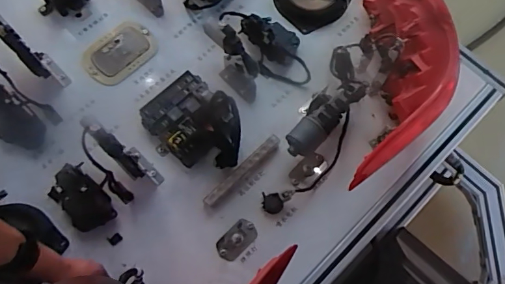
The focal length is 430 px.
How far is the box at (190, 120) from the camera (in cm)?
84.5
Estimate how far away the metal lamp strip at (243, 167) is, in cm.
84.4
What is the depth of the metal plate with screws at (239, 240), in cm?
81.4
